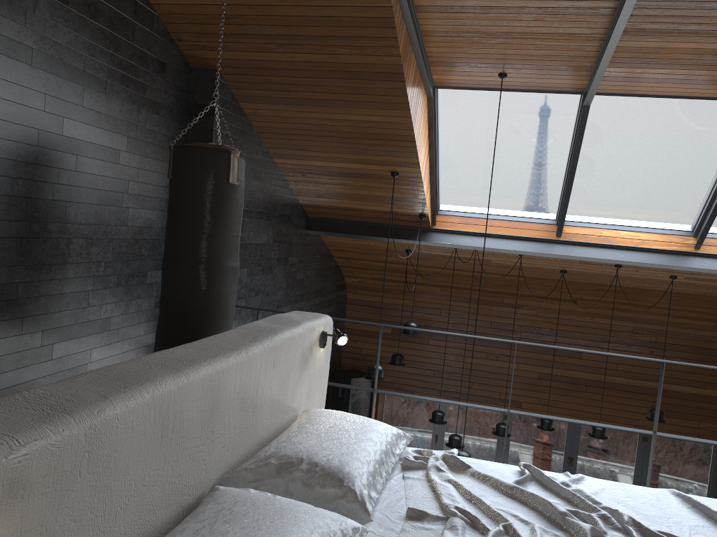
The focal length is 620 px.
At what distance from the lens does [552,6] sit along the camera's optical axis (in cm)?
384

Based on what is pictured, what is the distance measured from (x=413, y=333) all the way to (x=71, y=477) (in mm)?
5241

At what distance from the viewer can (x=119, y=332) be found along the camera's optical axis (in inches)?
158

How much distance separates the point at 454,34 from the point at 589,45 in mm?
935

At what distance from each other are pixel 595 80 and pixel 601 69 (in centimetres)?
21

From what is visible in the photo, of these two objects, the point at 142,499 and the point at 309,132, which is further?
the point at 309,132

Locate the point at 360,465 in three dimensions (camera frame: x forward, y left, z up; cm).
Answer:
(209, -1, -67)

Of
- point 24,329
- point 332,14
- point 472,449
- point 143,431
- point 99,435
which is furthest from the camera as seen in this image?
point 472,449

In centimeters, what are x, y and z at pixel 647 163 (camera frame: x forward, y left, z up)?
(570, -265, 95)

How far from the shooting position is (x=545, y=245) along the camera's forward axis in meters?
6.41

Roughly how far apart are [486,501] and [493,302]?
649 centimetres

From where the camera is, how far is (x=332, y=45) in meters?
4.05

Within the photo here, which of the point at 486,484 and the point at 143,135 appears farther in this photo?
the point at 143,135

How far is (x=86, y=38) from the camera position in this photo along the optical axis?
3388 mm

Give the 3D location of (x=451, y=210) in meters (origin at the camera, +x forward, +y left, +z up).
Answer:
(6.69, -1.00, 0.61)

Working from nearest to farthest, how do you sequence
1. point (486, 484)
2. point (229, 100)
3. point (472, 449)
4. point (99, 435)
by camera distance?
1. point (99, 435)
2. point (486, 484)
3. point (229, 100)
4. point (472, 449)

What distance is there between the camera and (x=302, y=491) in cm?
197

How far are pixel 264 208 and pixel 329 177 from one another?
71cm

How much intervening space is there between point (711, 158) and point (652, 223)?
93 centimetres

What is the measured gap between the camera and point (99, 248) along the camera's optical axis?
12.2ft

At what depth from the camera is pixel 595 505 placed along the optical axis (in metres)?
2.26

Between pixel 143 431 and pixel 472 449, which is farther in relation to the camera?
pixel 472 449

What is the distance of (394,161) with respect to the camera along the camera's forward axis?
540 centimetres
